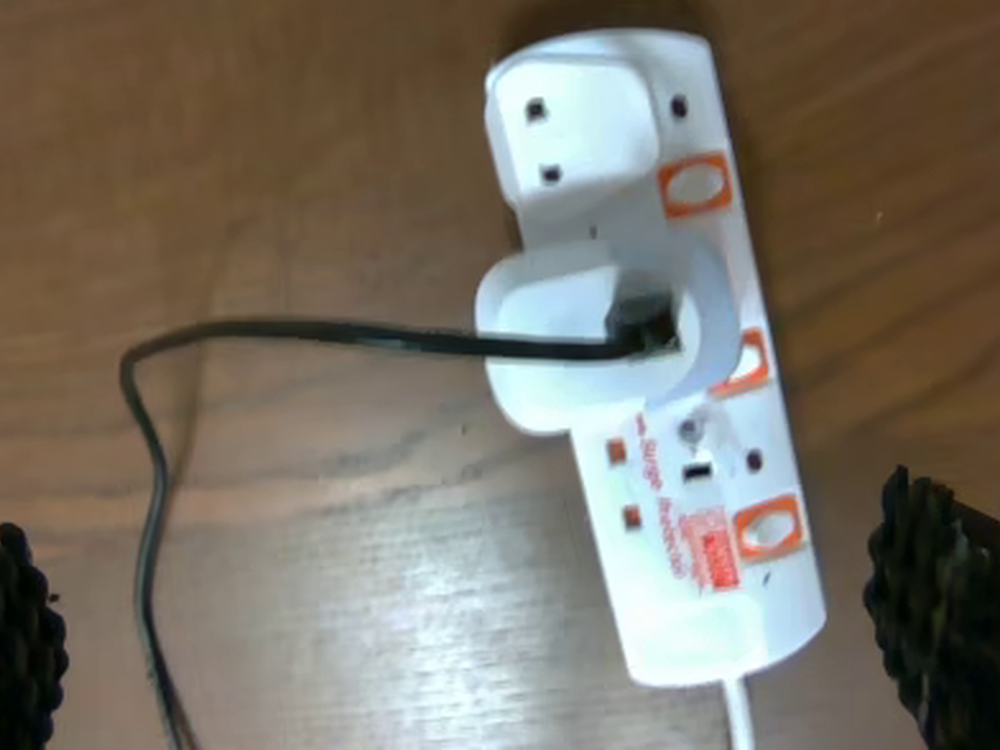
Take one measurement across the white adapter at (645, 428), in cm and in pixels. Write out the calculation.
Physical size ≈ 20.5 cm
Endpoints: (562, 36), (699, 683)
Size in pixels = sqrt((699 - 562)^2 + (683 - 36)^2) = 661 px
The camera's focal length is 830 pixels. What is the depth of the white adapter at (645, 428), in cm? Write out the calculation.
Distance = focal length * physical size / size in pixels = 830 * 20.5 / 661 = 25.7 cm
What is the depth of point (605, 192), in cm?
24.1
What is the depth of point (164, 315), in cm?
30.3
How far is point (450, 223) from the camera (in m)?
0.280
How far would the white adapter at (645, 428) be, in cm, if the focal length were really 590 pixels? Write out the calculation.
Distance = focal length * physical size / size in pixels = 590 * 20.5 / 661 = 18.3 cm
